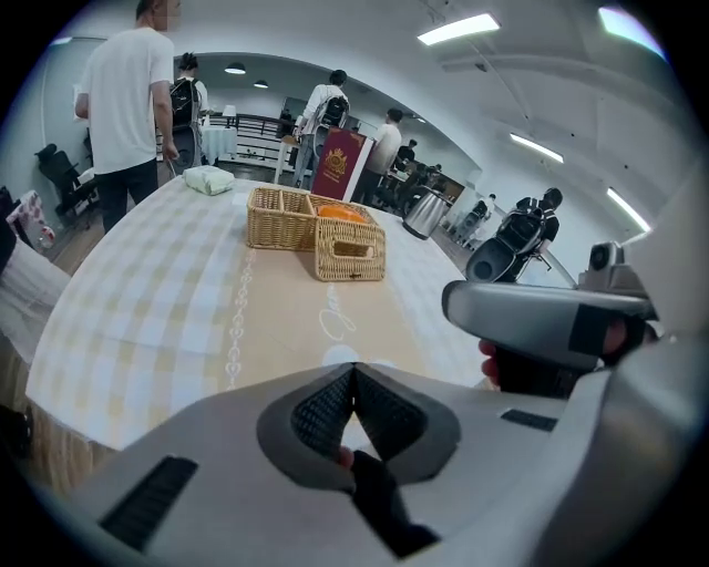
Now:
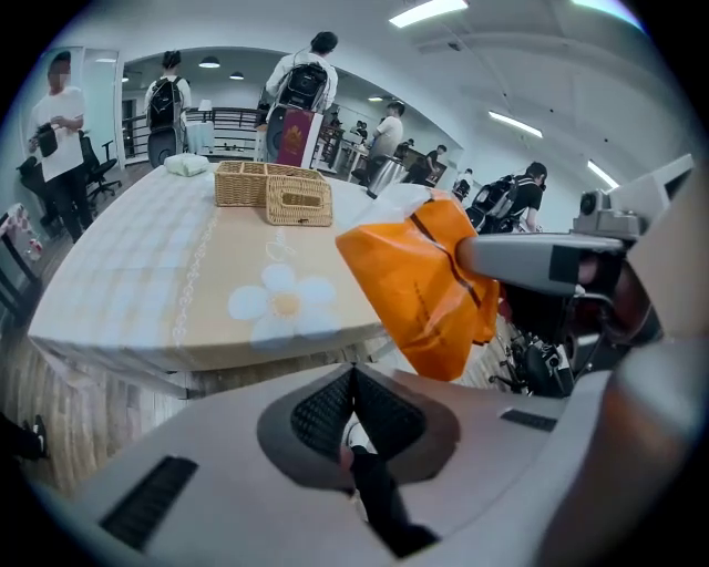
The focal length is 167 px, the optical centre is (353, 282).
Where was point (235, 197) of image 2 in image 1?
[273, 239]
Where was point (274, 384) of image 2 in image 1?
on the gripper
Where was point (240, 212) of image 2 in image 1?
[280, 257]
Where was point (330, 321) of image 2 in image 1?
hidden
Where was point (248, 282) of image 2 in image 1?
hidden
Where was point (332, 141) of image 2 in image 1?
hidden
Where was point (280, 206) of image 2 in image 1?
[331, 258]
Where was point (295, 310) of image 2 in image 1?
hidden
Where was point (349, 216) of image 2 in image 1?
[395, 262]
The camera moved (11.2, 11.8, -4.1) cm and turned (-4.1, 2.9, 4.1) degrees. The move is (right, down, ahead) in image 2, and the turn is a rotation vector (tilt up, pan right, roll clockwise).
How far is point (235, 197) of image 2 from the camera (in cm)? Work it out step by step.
Match in image 1: (273, 239)
Lens distortion: too large to triangulate
Depth by eye ≈ 35.0 cm
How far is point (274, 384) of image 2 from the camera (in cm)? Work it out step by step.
Match in image 1: it moves with the camera, so can't triangulate
Depth by eye ≈ 7.2 cm
